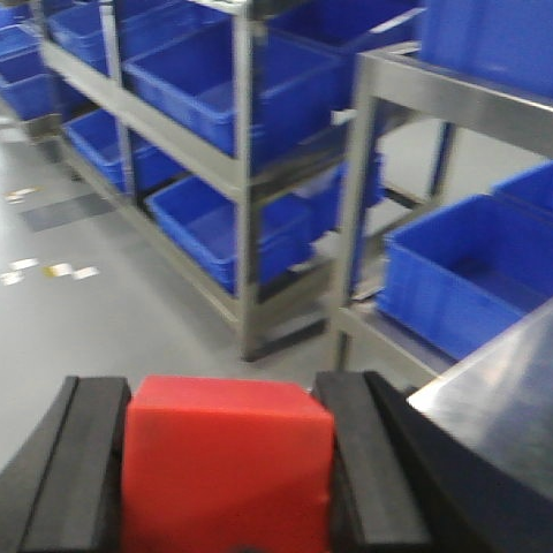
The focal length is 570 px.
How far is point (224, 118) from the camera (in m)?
1.250
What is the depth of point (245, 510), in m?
0.096
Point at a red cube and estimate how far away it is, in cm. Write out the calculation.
Position in the image: (227, 457)
Endpoints: (124, 464), (331, 467)
Apparent span = √((331 - 124)² + (467 - 464)²) = 207 px
True span ≈ 3.4 cm
Depth = focal length · true span / apparent span = 570 · 3.4 / 207 = 9.4 cm
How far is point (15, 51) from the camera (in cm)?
277.1
